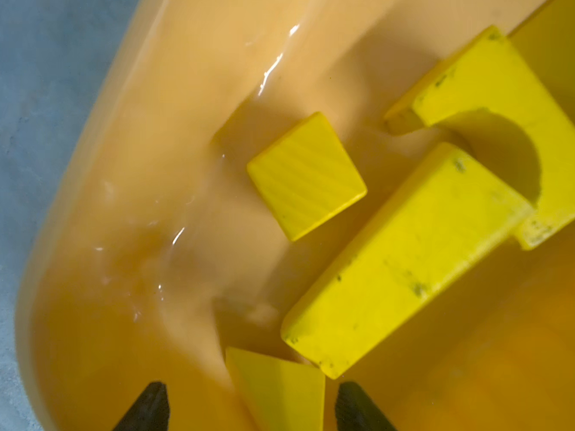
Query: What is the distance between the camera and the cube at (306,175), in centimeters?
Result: 9.7cm.
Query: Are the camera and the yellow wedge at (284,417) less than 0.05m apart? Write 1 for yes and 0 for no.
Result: 0
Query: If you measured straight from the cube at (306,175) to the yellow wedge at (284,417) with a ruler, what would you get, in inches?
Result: 3.5in.
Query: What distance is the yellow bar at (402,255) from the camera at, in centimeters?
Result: 10.7cm.
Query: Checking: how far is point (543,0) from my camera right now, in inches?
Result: 4.5in.
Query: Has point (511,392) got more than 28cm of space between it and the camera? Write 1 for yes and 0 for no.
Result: 0
